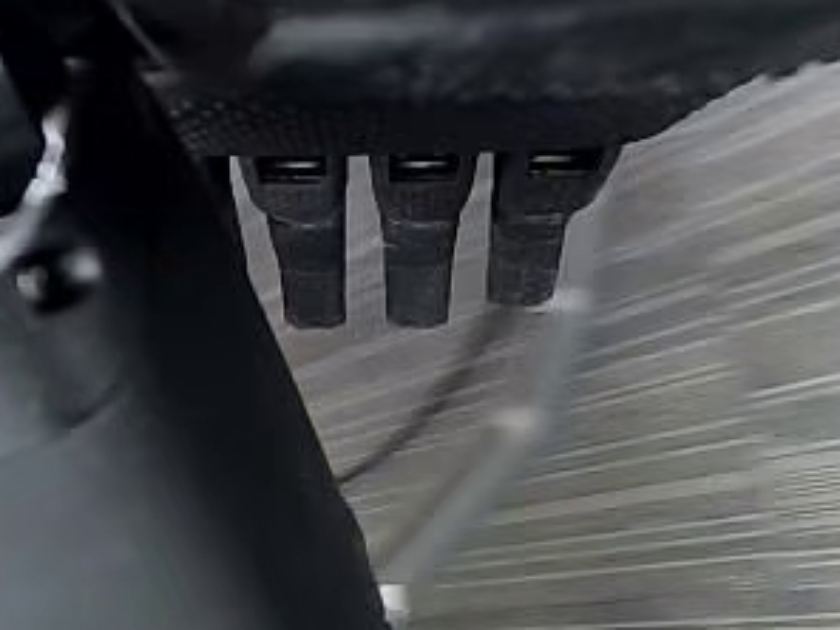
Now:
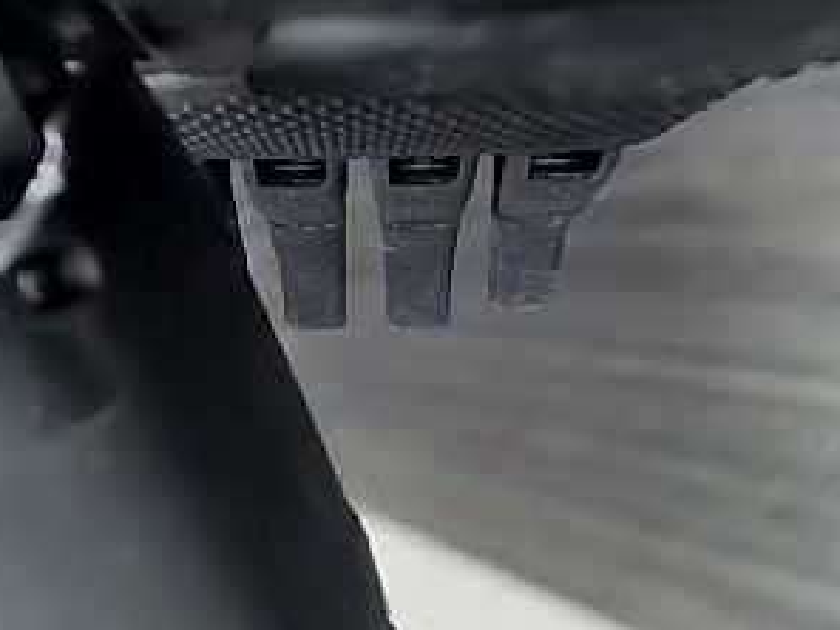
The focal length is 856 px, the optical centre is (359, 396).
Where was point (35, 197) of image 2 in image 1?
on the gripper
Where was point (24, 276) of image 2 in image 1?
on the gripper
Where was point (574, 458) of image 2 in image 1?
out of view
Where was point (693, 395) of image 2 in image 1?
out of view
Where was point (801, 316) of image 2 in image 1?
out of view
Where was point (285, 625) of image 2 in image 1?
on the gripper
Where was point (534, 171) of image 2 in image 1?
on the gripper
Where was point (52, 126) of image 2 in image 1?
on the gripper
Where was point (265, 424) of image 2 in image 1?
on the gripper
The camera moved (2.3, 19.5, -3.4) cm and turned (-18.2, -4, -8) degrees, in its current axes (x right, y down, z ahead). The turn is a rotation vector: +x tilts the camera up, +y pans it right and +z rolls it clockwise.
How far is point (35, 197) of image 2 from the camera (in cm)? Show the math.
In image 1: it moves with the camera, so can't triangulate
Depth by eye ≈ 4.8 cm
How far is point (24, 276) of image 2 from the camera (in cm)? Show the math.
In image 1: it moves with the camera, so can't triangulate
Depth by eye ≈ 4.7 cm
